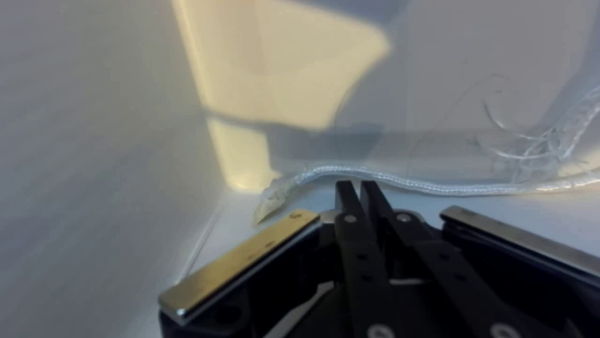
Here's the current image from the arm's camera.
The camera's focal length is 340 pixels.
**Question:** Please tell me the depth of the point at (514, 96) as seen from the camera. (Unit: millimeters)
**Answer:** Around 159 millimeters.

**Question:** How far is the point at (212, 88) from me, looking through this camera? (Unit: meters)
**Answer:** Around 0.178 meters.

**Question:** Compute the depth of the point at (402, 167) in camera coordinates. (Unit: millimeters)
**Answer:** Around 187 millimeters.

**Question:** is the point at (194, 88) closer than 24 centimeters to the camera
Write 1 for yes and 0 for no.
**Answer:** 1

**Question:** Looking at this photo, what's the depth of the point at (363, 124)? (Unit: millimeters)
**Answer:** Around 177 millimeters.

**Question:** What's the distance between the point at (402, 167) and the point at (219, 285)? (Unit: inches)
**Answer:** Around 5.0 inches.

